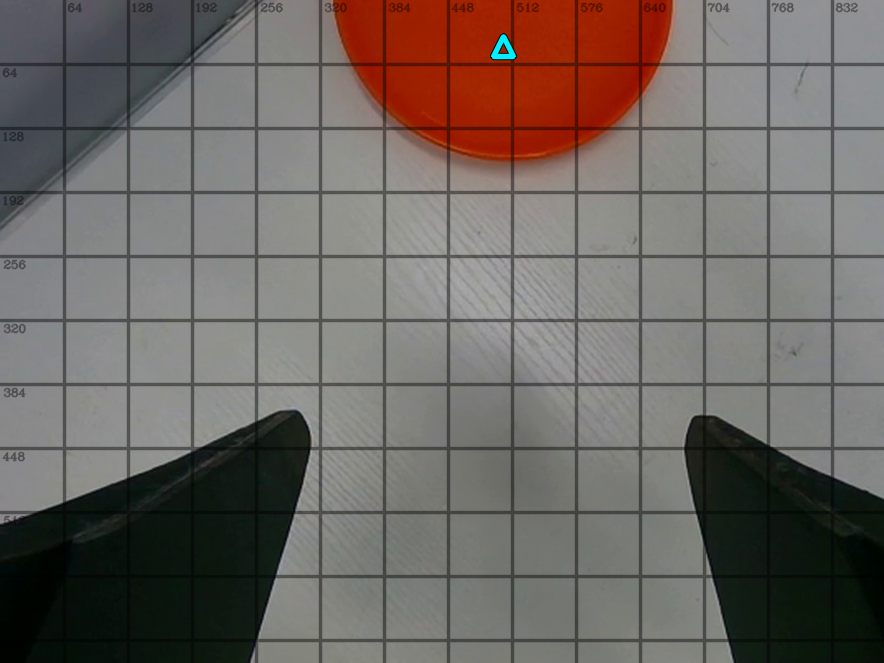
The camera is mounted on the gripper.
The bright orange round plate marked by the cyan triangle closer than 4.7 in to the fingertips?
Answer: no
